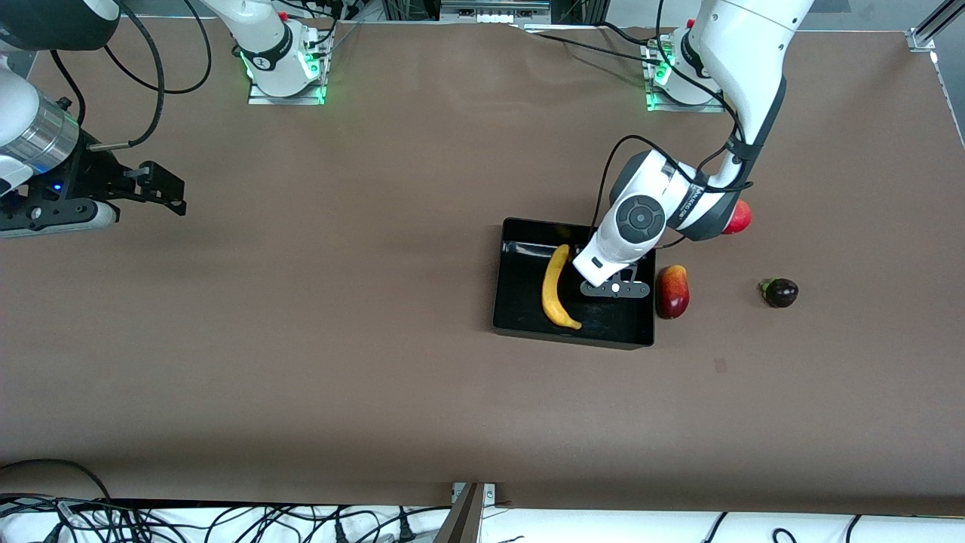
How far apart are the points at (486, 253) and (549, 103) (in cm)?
44.0
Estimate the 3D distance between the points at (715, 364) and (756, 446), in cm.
17.4
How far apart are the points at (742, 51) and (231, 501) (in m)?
1.15
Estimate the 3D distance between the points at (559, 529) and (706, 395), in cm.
40.4
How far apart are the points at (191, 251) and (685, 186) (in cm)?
105.2
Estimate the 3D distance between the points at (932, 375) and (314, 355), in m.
1.31
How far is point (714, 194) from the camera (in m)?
0.73
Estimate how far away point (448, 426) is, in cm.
100.6
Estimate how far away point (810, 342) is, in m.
1.06
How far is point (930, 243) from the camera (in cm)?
113.6
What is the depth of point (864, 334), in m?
1.07
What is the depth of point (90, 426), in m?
1.00
